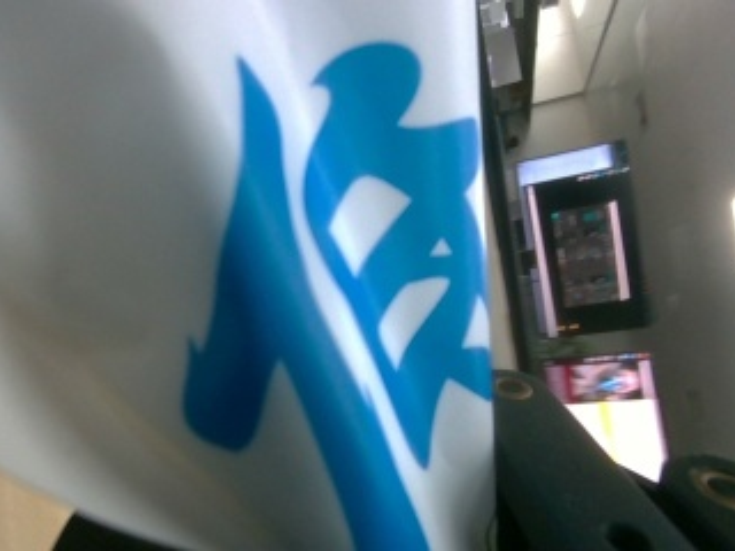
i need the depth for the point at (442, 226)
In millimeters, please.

about 64 millimeters

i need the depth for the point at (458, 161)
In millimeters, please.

about 63 millimeters

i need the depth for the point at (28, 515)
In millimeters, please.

about 146 millimeters

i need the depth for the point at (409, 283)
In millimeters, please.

about 64 millimeters

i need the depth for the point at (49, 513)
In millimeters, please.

about 153 millimeters

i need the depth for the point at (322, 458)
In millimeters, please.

about 60 millimeters

